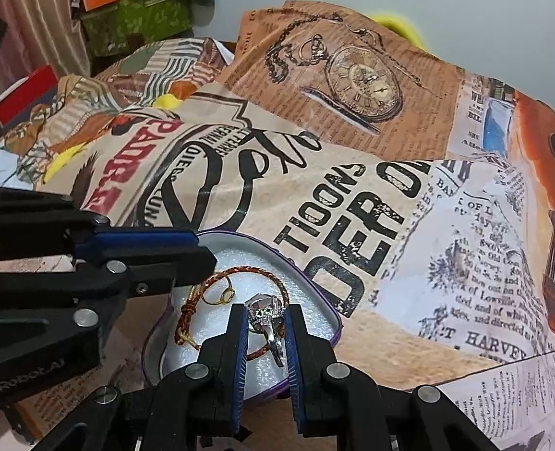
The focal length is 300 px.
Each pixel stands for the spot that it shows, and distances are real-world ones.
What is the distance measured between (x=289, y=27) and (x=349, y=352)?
1.483 ft

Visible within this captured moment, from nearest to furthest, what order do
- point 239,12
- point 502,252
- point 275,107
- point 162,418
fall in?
point 162,418
point 502,252
point 275,107
point 239,12

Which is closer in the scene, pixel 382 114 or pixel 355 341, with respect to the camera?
pixel 355 341

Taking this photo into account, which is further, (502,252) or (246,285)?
(502,252)

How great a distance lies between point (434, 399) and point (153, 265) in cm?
10.9

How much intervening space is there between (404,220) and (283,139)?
0.513ft

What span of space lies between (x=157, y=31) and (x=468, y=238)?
156.1cm

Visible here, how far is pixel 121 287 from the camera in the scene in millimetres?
89

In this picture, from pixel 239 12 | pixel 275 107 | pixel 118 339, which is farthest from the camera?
pixel 239 12

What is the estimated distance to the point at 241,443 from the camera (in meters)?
0.12

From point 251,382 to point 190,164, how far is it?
16.9 cm

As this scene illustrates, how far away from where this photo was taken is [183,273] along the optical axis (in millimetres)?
124

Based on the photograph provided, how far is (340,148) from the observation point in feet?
1.07

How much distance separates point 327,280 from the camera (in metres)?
0.19

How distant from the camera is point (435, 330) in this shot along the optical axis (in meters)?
0.16

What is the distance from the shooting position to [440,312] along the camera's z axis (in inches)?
6.60

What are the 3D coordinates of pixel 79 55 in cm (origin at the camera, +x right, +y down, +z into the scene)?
(-106.6, -96.1, 116.6)

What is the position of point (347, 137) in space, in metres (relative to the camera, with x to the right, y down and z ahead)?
(0.093, -0.118, 0.377)

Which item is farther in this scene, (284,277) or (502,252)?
(502,252)

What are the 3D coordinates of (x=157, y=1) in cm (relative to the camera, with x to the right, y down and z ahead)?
(-55.9, -111.1, 105.5)

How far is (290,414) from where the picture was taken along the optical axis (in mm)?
133

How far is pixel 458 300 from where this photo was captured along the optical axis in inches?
6.73

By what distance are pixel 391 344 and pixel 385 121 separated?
13.35 inches
